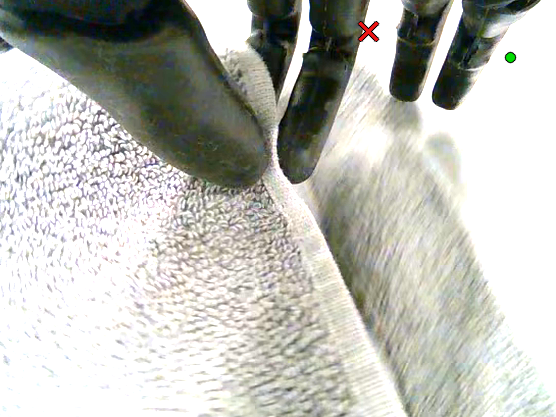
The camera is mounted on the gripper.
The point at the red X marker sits 26 inches from the camera.
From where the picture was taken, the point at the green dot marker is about 22 inches away.
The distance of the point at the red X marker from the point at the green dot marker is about 9 inches.
